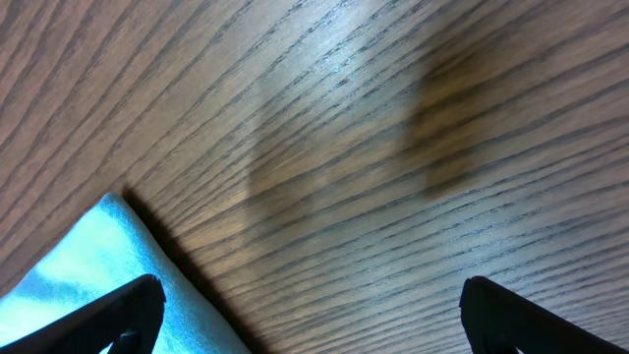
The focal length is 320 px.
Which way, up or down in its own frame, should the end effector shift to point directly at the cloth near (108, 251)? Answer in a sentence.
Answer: For pointing at the cloth near (108, 251), the required vertical shift in the gripper's frame is down.
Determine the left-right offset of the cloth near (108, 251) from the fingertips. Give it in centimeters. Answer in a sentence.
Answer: Measured sideways from the fingers, the position of the cloth near (108, 251) is 9 cm to the left.
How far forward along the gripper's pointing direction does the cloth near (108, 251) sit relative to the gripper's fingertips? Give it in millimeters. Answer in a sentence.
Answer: The cloth near (108, 251) lies ahead of the gripper tips, along the gripper axis, by 47 mm.
